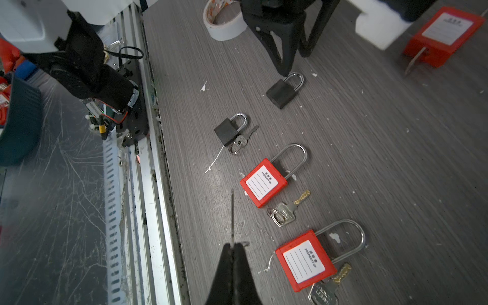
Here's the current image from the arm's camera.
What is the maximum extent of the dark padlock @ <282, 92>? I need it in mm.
about 58mm

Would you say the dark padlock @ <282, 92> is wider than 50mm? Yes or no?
no

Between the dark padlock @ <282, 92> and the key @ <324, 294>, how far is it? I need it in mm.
about 222mm

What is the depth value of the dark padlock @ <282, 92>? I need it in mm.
about 236mm

